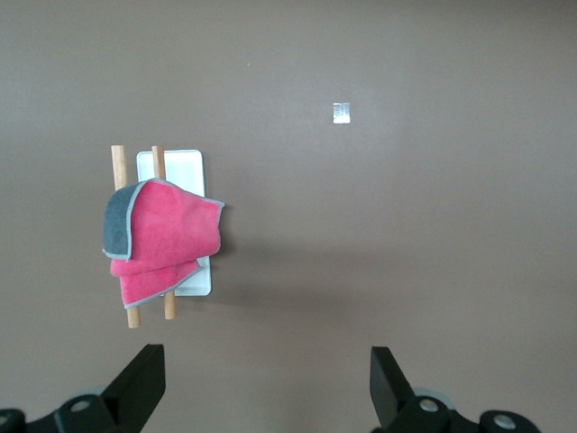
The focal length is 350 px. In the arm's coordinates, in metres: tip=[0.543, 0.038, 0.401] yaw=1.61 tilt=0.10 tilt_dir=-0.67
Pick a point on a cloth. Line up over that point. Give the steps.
Cloth: pixel (168, 240)
Spot straight below the gripper: (301, 217)
Gap right in the image ≈ -0.169 m
Gap up in the image ≈ -0.008 m
Image right, in the arm's axes = (cos(yaw), sin(yaw)) = (cos(1.61), sin(1.61)) = (-0.039, 0.999)
Image up, in the arm's axes = (-sin(yaw), cos(yaw)) = (-0.999, -0.039)
Move = gap right * image right + gap up * image up = -0.169 * (-0.039, 0.999) + (-0.008) * (-0.999, -0.039) = (0.015, -0.169) m
Target = tip + move = (0.543, 0.038) + (0.015, -0.169) = (0.558, -0.131) m
Length of the move = sqrt(0.015^2 + (-0.169)^2) = 0.170 m
Already lined up (within 0.02 m)? 0.170 >= 0.02, so no
